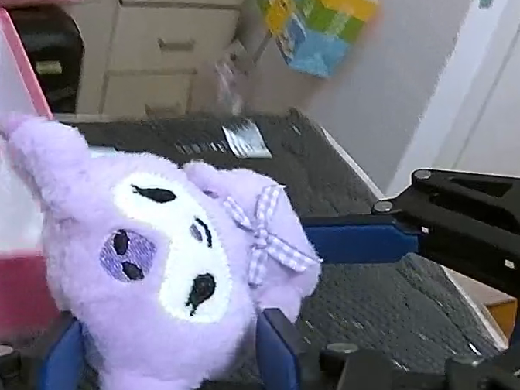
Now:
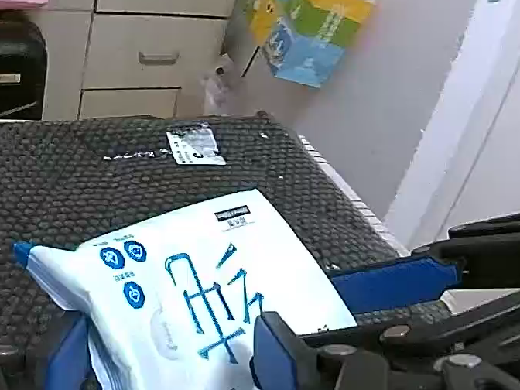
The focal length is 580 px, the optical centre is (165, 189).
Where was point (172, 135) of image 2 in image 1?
[227, 130]
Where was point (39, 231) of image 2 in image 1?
hidden
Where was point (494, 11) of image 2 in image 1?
[485, 16]
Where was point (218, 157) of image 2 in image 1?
[265, 150]
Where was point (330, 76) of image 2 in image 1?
[337, 68]
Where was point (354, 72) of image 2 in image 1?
[358, 64]
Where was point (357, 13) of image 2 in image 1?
[363, 12]
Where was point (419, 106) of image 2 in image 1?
[416, 97]
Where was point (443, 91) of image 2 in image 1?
[437, 85]
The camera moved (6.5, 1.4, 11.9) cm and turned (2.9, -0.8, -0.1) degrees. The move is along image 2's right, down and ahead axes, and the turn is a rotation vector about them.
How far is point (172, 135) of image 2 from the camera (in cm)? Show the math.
Match in image 1: (227, 130)
Lens distortion: small
Corrected for the turn = (227, 130) rotated by (-2.9, 0.8, 0.1) degrees = (235, 160)
Parallax in x = 235 - 172 = 63 px
Pixels from centre = 235 - 165 = 70 px
Depth = (focal length * move right - pixels from centre * move ahead) / parallax = (580 * 6.5 - 70 * 11.9) / 63 = (3770 - 833) / 63 = 2937 / 63 = 46.6 cm
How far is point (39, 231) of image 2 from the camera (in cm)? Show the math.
Match in image 1: hidden, so can't triangulate
Depth by eye ≈ 34.9 cm
